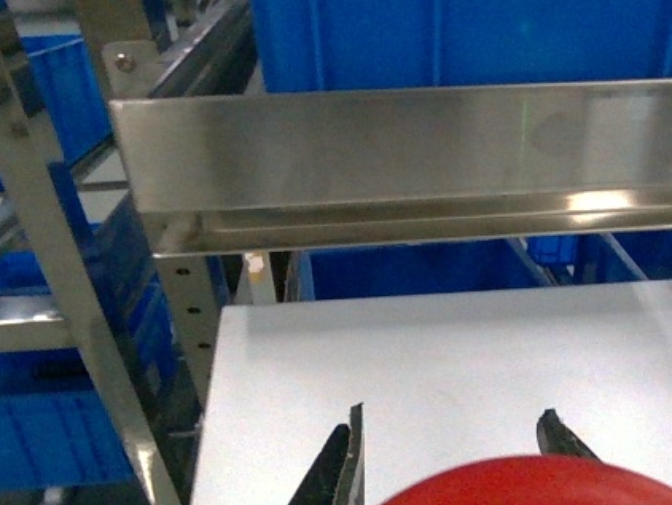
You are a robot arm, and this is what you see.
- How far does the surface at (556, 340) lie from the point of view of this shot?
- 453 millimeters
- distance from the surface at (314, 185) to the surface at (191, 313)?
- 312 millimeters
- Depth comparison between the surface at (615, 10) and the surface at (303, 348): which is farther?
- the surface at (303, 348)
